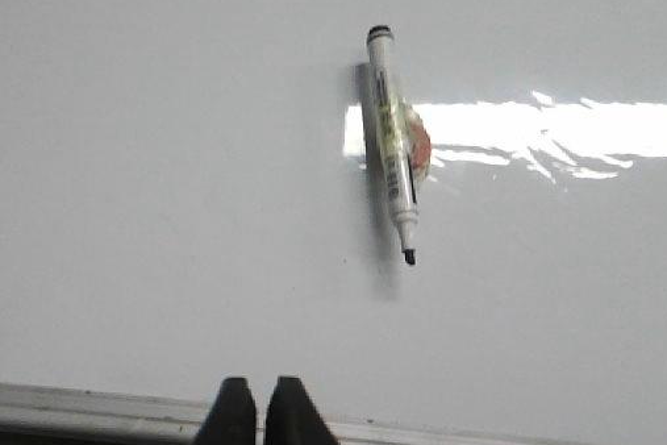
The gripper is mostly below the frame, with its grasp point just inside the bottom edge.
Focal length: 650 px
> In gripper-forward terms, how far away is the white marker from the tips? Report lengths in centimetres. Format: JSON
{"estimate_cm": 24.1}
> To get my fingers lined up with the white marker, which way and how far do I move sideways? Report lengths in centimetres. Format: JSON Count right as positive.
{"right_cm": 7.1}
